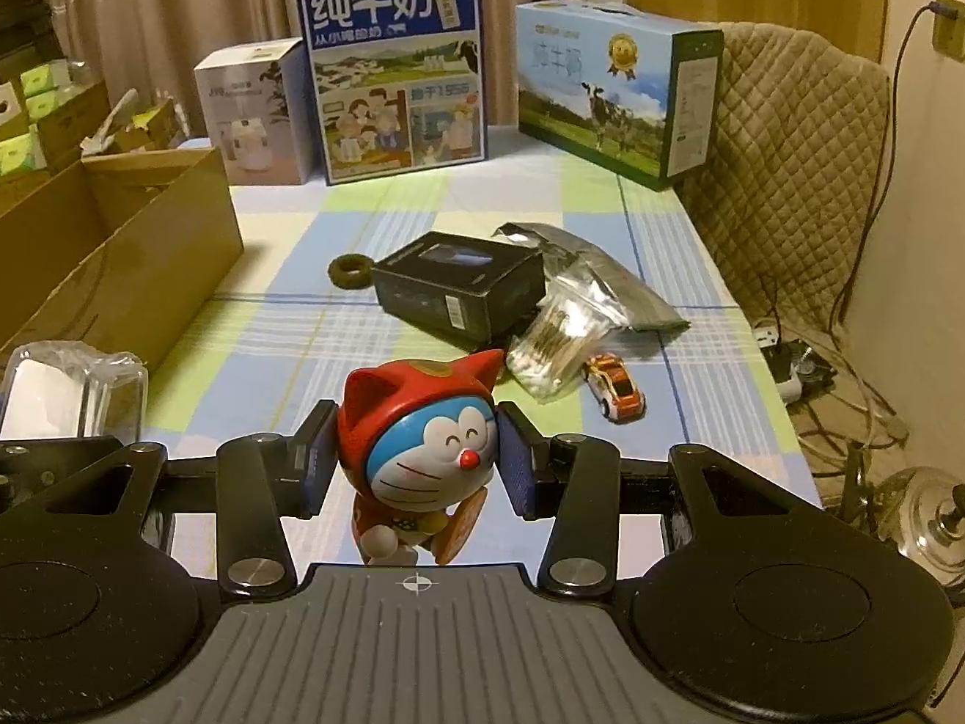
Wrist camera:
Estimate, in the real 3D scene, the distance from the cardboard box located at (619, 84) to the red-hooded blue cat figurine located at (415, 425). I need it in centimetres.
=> Roughly 62.9 centimetres in a straight line.
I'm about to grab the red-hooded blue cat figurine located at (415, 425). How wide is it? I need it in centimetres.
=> About 3.6 centimetres.
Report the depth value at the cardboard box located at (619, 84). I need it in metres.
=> About 0.621 metres.
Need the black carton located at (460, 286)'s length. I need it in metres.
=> 0.142 metres, roughly.
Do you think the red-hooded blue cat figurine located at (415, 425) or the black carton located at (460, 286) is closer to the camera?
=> Looks like the red-hooded blue cat figurine.
